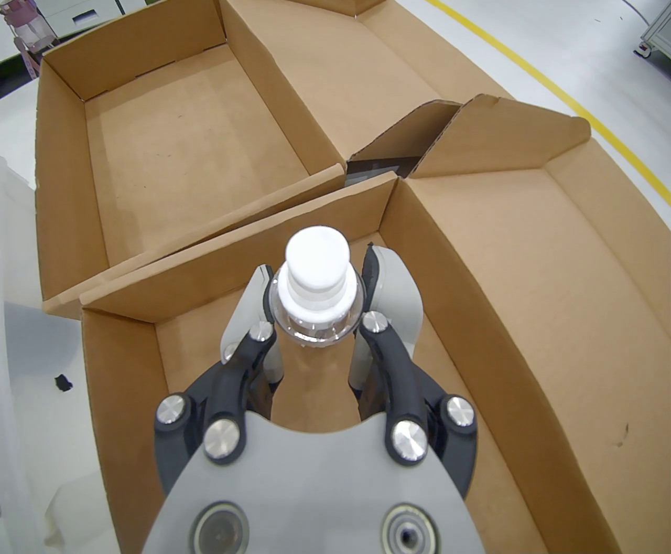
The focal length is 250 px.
How far from the camera would you say the spot at <539, 24> is (millimetres)?

~1390 millimetres

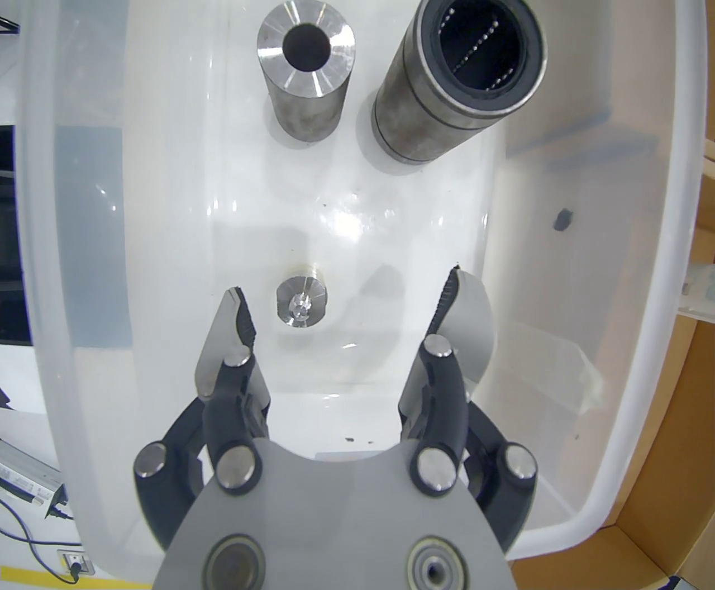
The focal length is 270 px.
How far from the camera would you say the spot at <528, 409> is (millimetres)?

~136 millimetres

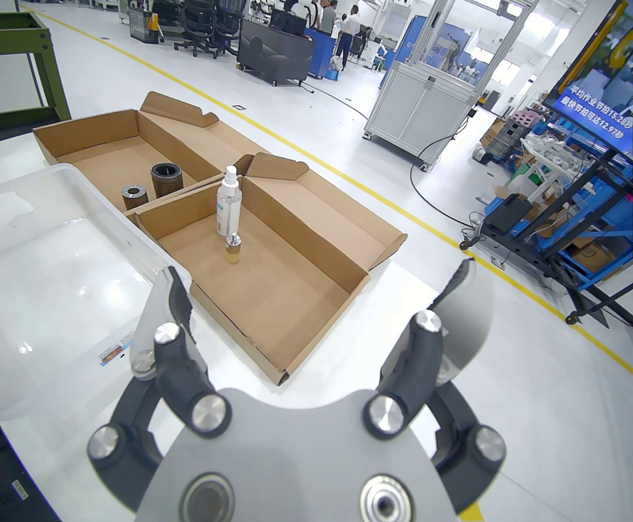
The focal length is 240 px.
How far from the camera would you say the spot at <496, 407> is (millimetres)?

~1010 millimetres

